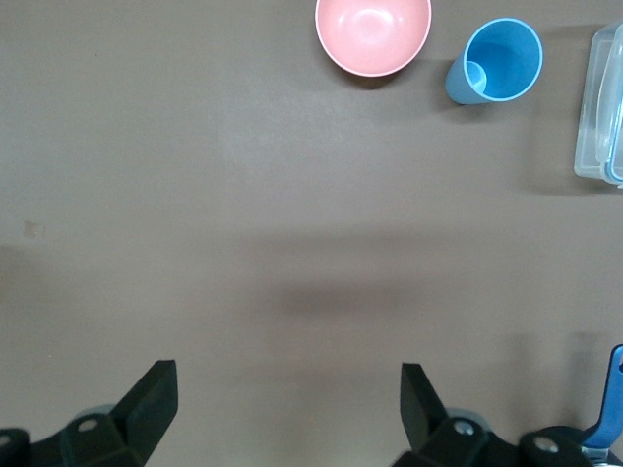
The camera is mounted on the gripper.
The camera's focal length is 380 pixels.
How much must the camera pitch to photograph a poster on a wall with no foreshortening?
80 deg

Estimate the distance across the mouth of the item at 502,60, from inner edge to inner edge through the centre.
7.5cm

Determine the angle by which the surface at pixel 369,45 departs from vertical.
83 deg

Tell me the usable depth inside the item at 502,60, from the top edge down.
10.4cm

